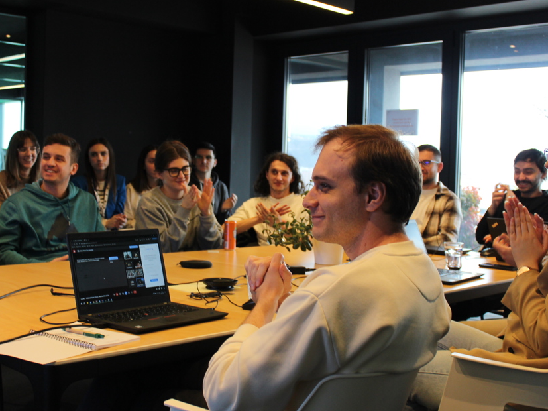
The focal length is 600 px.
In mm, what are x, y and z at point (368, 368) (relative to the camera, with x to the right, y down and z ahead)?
(176, 305, 1135)

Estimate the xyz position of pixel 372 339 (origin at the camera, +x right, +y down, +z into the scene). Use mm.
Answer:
(178, 242, 1096)

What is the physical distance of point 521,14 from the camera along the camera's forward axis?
5.46 meters

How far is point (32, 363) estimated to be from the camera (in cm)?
137

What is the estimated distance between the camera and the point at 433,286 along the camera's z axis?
1.27 metres

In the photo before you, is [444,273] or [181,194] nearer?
[444,273]

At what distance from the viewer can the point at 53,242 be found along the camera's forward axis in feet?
10.6

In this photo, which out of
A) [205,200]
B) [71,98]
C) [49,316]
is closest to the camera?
[49,316]

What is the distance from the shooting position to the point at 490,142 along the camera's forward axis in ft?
18.7

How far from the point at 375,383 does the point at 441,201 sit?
128 inches

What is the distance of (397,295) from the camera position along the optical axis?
3.74ft

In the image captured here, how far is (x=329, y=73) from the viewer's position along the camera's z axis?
268 inches

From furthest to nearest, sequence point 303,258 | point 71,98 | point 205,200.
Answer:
point 71,98
point 205,200
point 303,258

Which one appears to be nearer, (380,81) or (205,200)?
(205,200)

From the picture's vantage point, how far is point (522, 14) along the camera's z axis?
5.45 meters

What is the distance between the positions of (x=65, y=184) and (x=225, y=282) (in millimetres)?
1510

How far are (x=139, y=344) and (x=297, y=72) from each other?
5842 millimetres

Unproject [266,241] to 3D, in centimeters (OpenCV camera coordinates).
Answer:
(-5, 25, 412)

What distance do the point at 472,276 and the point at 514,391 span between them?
1.29 meters

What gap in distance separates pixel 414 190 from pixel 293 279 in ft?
4.59

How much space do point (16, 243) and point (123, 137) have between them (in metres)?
3.30

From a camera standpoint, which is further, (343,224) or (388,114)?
(388,114)

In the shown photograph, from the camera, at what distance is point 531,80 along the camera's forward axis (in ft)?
17.8
